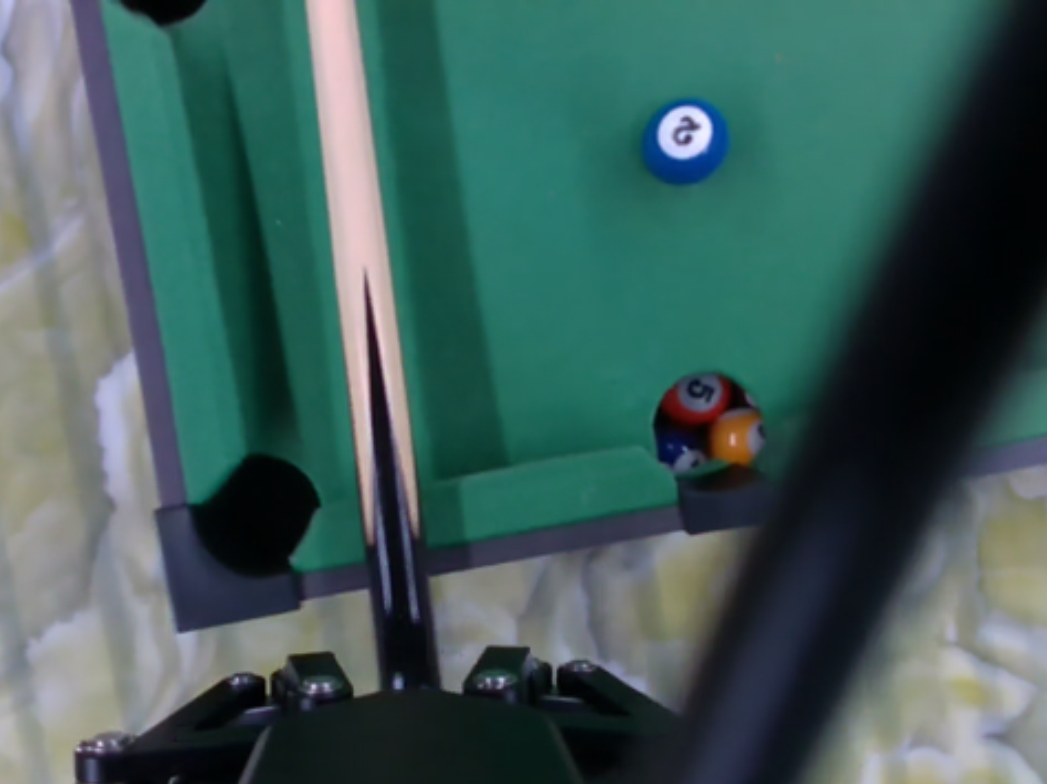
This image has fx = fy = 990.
To get the black corner pocket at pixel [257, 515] sliding toward the blue ball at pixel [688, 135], which side of it do I hit, right or left, camera view?
left
Want the black corner pocket farther from the image centre? Push it from which side, left or right?
right
Would the centre of the photo get closer to the blue ball if the blue ball were nudged slightly leftward?
yes
